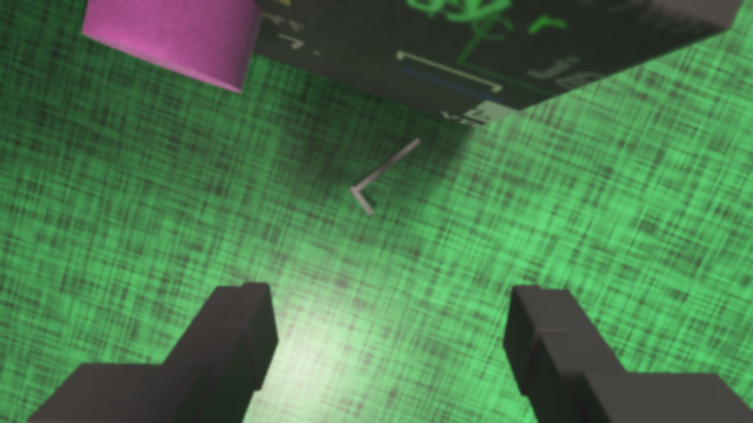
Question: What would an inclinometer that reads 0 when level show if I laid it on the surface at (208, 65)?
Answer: 56 degrees.

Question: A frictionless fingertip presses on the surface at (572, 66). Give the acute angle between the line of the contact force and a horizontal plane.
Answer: 0 degrees.

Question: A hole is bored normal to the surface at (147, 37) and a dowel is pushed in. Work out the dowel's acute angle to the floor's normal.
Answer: 15 degrees.

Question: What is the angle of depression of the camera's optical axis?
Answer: 82 degrees.

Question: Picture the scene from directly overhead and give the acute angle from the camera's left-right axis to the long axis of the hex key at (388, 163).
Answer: 38 degrees.

